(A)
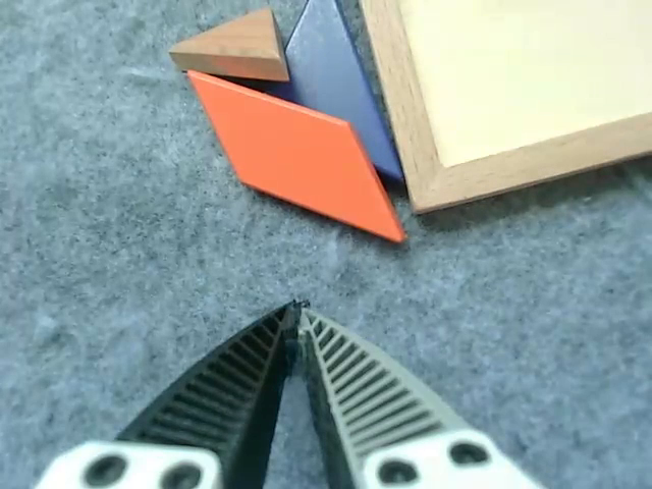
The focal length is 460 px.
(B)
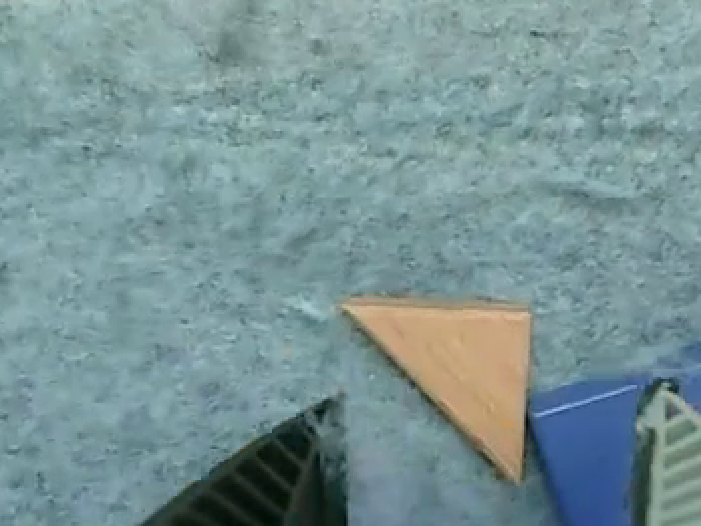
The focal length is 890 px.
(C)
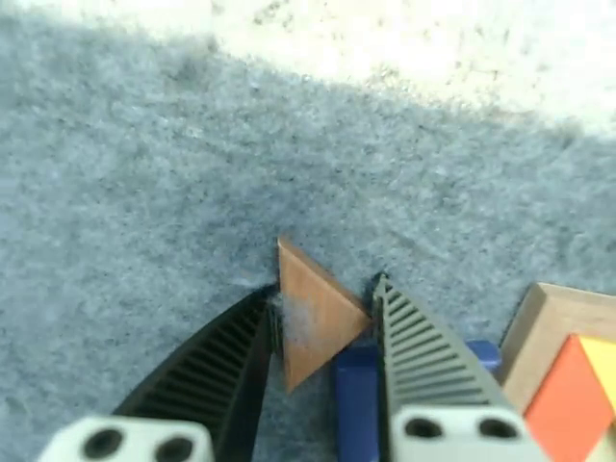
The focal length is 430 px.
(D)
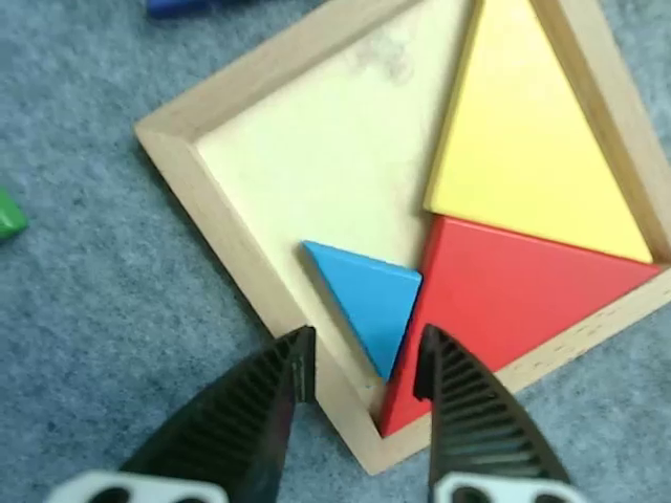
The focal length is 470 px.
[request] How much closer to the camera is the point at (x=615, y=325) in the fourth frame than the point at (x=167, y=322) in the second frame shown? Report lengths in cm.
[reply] 3.2 cm.
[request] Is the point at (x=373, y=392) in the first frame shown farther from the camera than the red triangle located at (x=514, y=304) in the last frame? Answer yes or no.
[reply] No.
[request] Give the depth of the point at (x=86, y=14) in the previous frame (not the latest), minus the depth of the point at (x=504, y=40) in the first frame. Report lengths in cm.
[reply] -3.4 cm.
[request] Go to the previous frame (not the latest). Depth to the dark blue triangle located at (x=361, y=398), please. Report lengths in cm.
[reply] 12.3 cm.
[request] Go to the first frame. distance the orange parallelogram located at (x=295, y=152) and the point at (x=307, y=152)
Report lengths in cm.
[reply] 0.3 cm.
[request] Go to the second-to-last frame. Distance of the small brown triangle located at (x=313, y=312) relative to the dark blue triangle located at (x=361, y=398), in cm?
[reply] 3.2 cm.
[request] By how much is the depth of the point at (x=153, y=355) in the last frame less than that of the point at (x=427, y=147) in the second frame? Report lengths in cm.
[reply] 2.6 cm.
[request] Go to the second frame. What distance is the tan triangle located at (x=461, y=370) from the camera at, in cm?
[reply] 16.0 cm.
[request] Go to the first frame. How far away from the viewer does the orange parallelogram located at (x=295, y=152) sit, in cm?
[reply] 11.9 cm.
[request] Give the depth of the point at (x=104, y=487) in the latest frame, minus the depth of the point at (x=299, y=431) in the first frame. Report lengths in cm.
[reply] -5.7 cm.
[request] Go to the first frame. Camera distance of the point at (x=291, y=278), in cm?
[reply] 13.0 cm.
